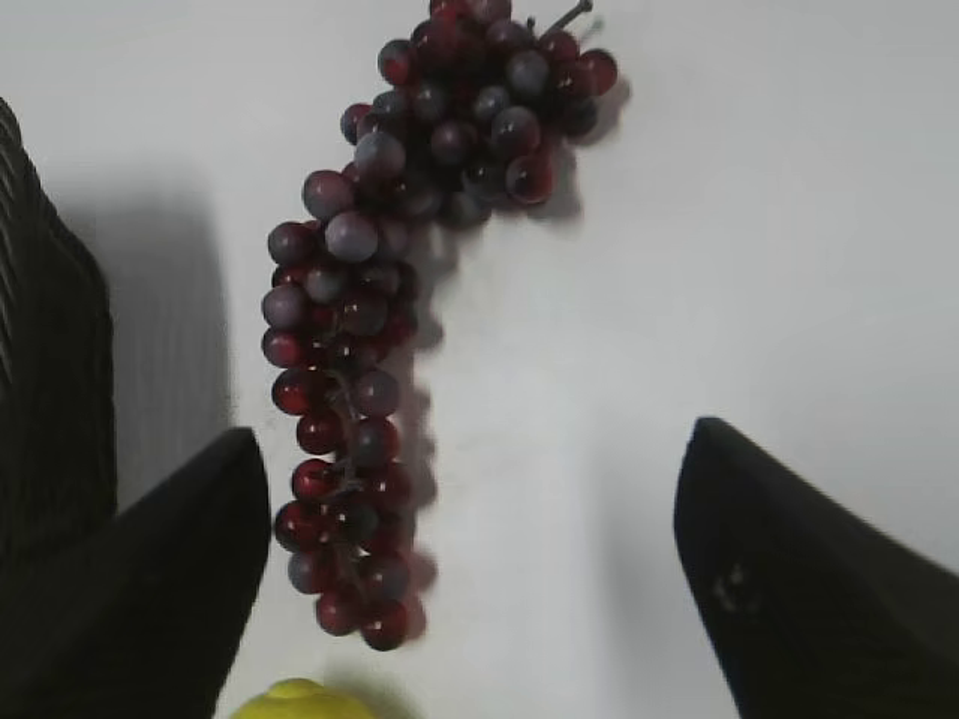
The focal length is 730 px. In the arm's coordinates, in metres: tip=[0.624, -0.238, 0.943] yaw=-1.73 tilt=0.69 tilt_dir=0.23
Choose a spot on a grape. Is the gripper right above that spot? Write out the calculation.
Grape: at (351, 235)
Spot straight below the gripper: (592, 482)
Error right in the image ≈ -0.069 m
Error up in the image ≈ 0.080 m
Image right, in the arm's axes = (cos(yaw), sin(yaw)) = (cos(-1.73), sin(-1.73)) = (-0.159, -0.987)
Image up, in the arm's axes = (-sin(yaw), cos(yaw)) = (0.987, -0.159)
Move = error right × image right + error up × image up = -0.069 × (-0.159, -0.987) + 0.080 × (0.987, -0.159) = (0.090, 0.055) m
Target = tip + move = (0.624, -0.238) + (0.090, 0.055) = (0.714, -0.183) m
Length of the move = √(0.090² + 0.055²) = 0.105 m
Lined up (within 0.02 m)? 0.105 ≥ 0.02, so no
